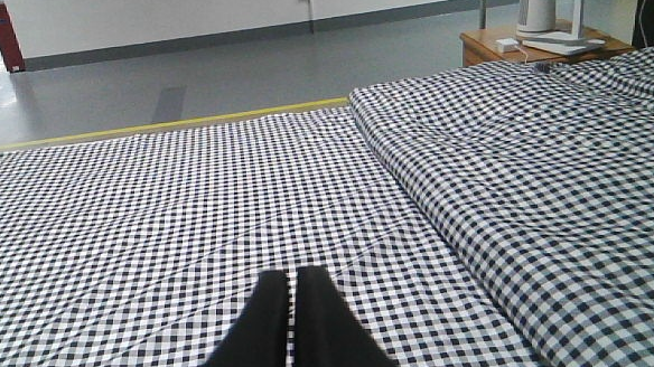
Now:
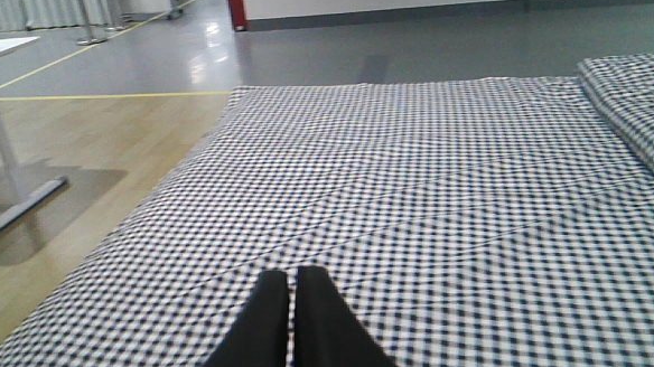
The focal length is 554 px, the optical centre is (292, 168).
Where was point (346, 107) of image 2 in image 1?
[114, 168]
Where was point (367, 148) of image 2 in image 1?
[134, 221]
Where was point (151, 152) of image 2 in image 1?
out of view
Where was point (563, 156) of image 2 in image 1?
[340, 202]
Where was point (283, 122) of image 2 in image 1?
[33, 198]
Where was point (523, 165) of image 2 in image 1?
[301, 219]
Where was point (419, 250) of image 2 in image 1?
[185, 362]
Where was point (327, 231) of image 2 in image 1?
[71, 357]
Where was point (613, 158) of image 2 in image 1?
[386, 197]
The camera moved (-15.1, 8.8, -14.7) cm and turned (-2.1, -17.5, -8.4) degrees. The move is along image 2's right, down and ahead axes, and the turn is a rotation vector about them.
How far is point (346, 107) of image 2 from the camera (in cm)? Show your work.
Same point in image 1: (114, 168)
Lens distortion: small
Without the rotation = (114, 168) rotated by (2.1, 17.5, 8.4) degrees = (292, 135)
Shift in x = 292 - 346 = -54 px
Pixels from centre = 292 - 292 = 0 px
Depth = (focal length × move right - pixels from centre × move ahead) / shift = (554 × (-15.1) - 0 × (-14.7)) / (-54) = (-8365.4 - 0) / (-54) = -8365.4 / (-54) = 154.9 cm
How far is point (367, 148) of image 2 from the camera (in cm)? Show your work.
Same point in image 1: (134, 221)
Lens distortion: small
Without the rotation = (134, 221) rotated by (2.1, 17.5, 8.4) degrees = (303, 188)
Shift in x = 303 - 367 = -64 px
Pixels from centre = 303 - 292 = 11 px
Depth = (focal length × move right - pixels from centre × move ahead) / shift = (554 × (-15.1) - 11 × (-14.7)) / (-64) = (-8365.4 - (-161.7)) / (-64) = -8203.7 / (-64) = 128.2 cm
